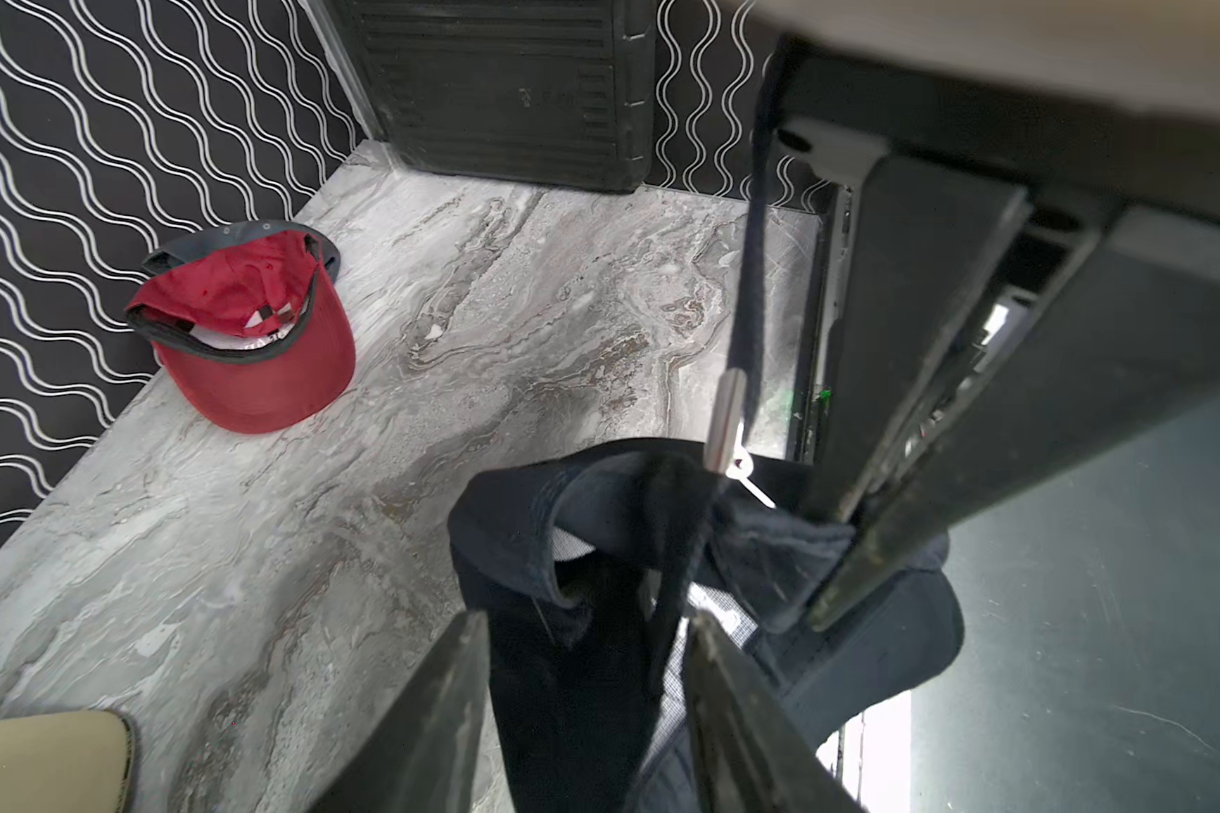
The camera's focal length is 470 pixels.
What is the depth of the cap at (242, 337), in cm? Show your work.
Actual size ≈ 21.6 cm
Opposite edges: (218, 249), (269, 431)
Size in the image = √((269 − 218)² + (431 − 249)²) = 189 px
Distance from the camera = focal length × actual size / size in the image = 470 × 21.6 / 189 = 53.7 cm
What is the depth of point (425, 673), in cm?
7.6
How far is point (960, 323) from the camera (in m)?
0.08
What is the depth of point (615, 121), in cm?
55.0
